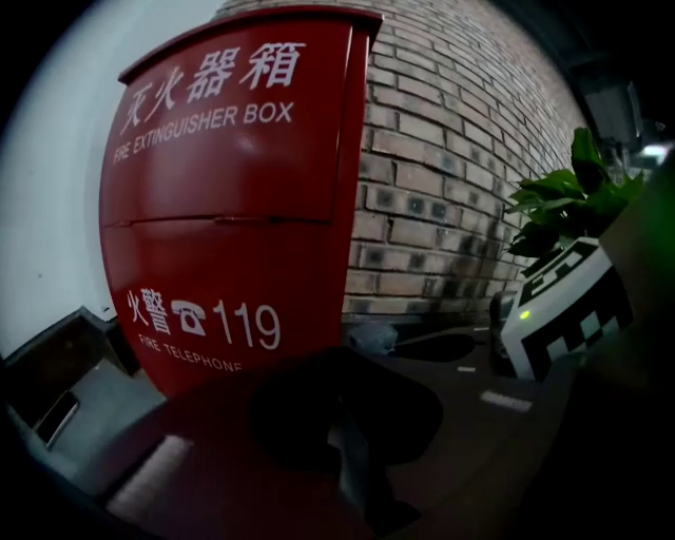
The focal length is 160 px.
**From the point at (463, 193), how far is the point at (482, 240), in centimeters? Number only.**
14.7

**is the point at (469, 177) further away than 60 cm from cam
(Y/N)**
N

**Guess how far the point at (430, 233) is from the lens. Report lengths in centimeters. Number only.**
32.7

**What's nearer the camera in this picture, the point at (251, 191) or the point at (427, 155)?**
point at (251, 191)

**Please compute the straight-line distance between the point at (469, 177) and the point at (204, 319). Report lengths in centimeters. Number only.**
56.1

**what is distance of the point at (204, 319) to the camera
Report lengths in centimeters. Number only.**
12.7

